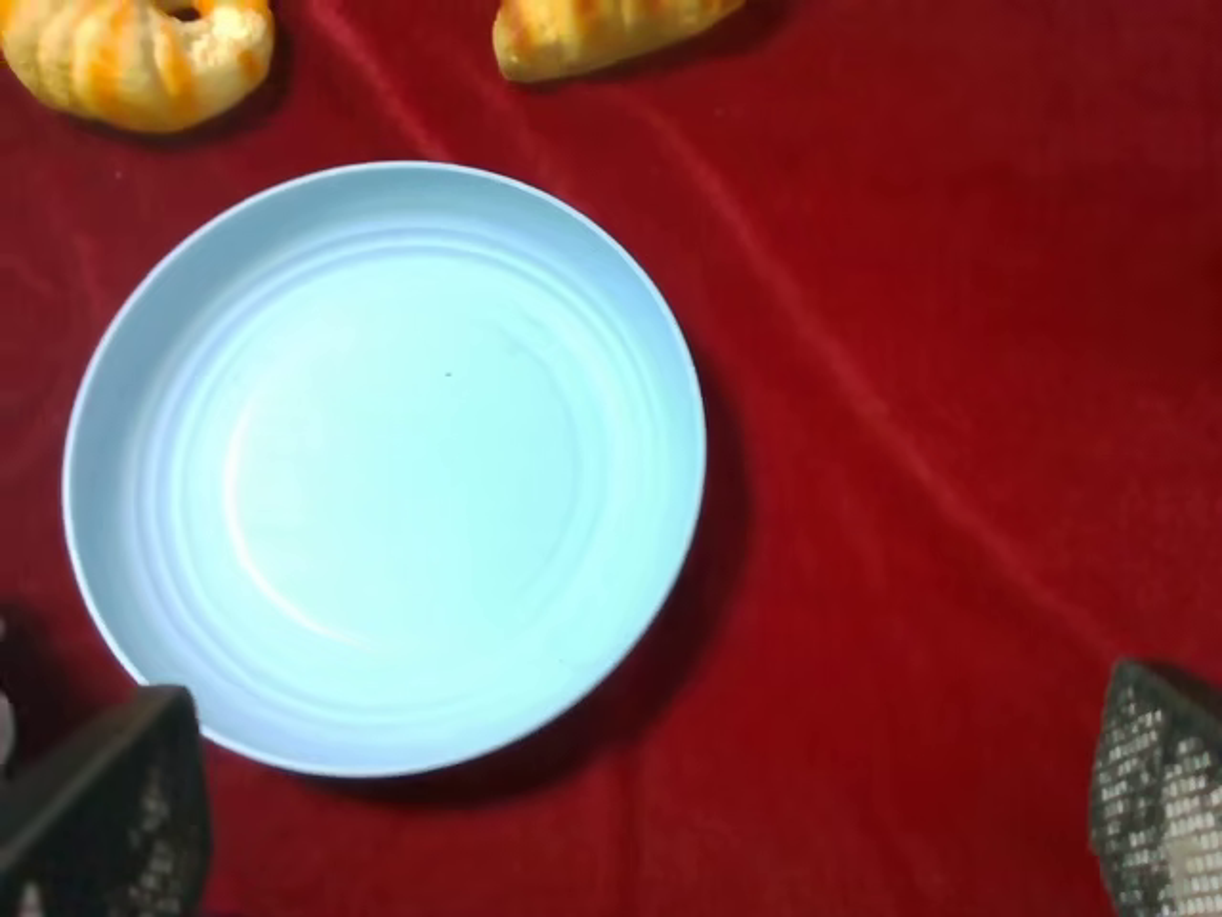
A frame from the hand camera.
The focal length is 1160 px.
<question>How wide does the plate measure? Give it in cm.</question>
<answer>22.4</answer>
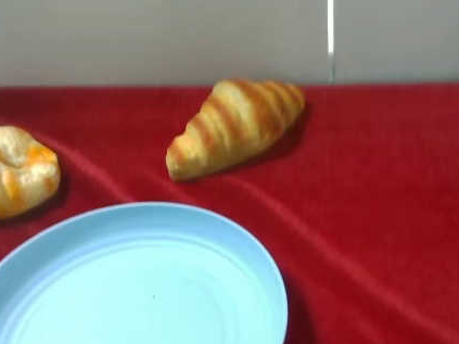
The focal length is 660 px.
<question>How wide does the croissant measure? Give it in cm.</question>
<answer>7.6</answer>
